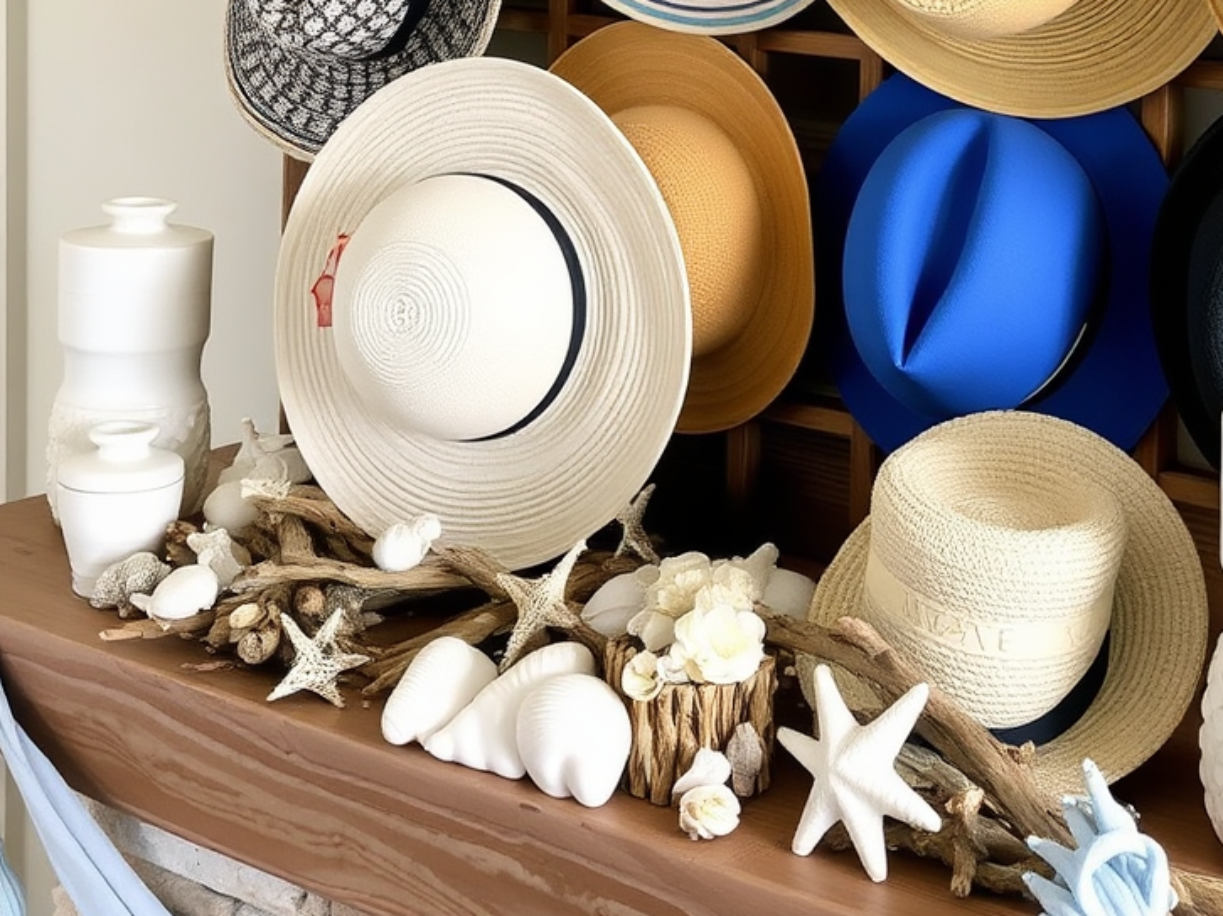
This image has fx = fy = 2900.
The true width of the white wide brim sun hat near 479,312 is 0.35 m.
